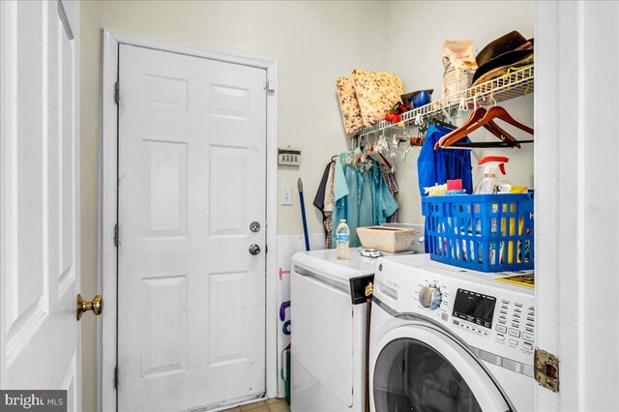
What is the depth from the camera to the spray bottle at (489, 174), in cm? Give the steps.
Edge pixels: (490, 154), (490, 193)
True size across the line of sight ≈ 12.9 cm
Size in the image = 193 − 154 = 39 px
Focal length ≈ 330 px
Depth = focal length × true size ÷ size in the image = 330 × 12.9 ÷ 39 = 109.2 cm
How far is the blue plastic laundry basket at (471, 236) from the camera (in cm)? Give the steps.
Edge pixels: (424, 231), (534, 231)
True size across the line of sight ≈ 32.6 cm
Size in the image = 534 − 424 = 110 px
Depth = focal length × true size ÷ size in the image = 330 × 32.6 ÷ 110 = 97.8 cm
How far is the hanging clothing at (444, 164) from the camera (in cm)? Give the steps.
Edge pixels: (430, 124), (471, 192)
True size across the line of sight ≈ 36.1 cm
Size in the image = √((471 − 430)² + (192 − 124)²) = 79 px
Depth = focal length × true size ÷ size in the image = 330 × 36.1 ÷ 79 = 150.8 cm
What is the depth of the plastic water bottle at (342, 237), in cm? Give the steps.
Edge pixels: (342, 219), (342, 259)
True size across the line of sight ≈ 20.6 cm
Size in the image = 259 − 219 = 40 px
Depth = focal length × true size ÷ size in the image = 330 × 20.6 ÷ 40 = 170.0 cm
